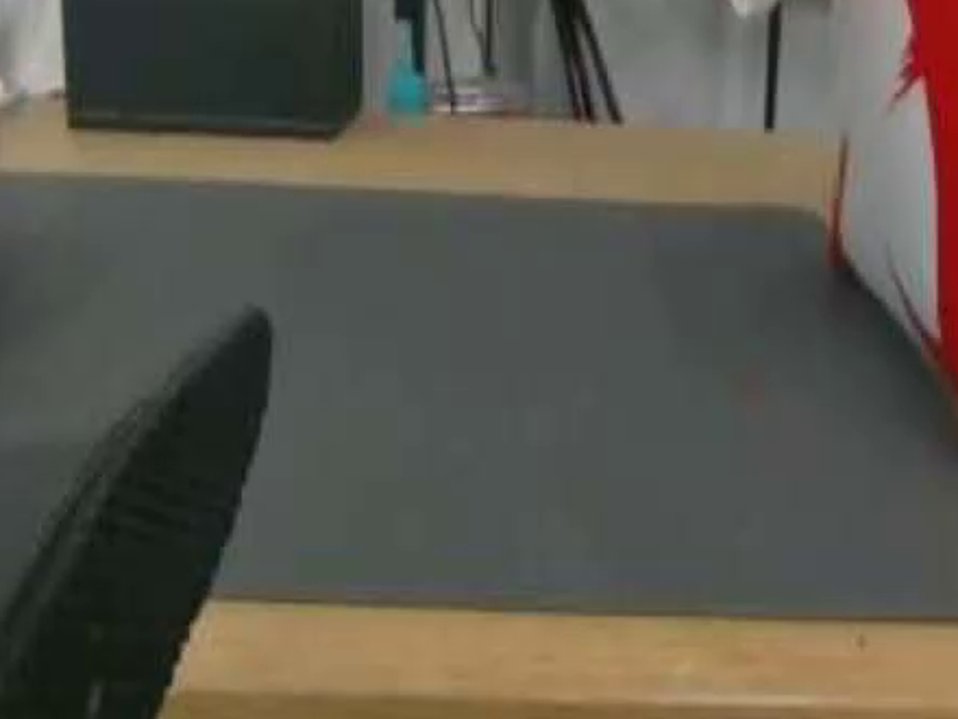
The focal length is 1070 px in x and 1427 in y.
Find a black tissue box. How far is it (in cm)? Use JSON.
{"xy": [212, 49], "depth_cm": 79.3}
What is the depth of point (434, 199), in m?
0.682
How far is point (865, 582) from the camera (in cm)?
31.5
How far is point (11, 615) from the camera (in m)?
0.076
